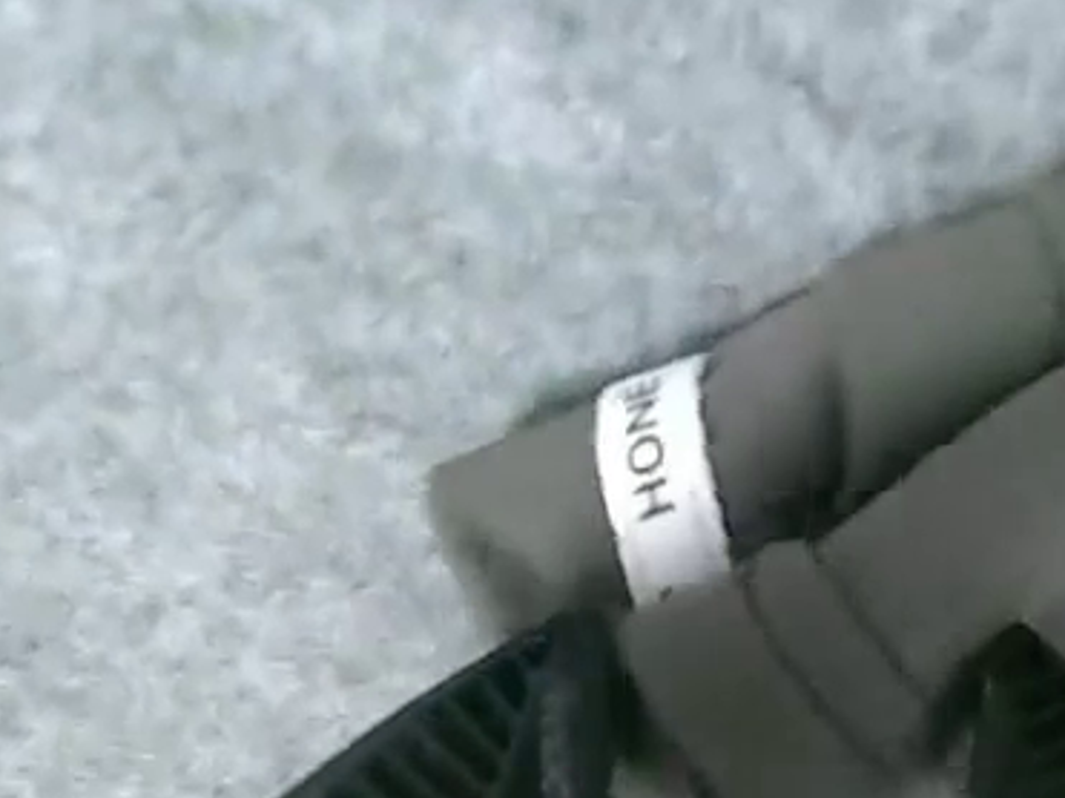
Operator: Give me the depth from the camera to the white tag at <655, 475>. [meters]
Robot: 0.128 meters or so.
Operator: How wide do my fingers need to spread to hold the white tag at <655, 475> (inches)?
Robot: roughly 0.5 inches
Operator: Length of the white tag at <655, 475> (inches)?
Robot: It's about 0.8 inches long.
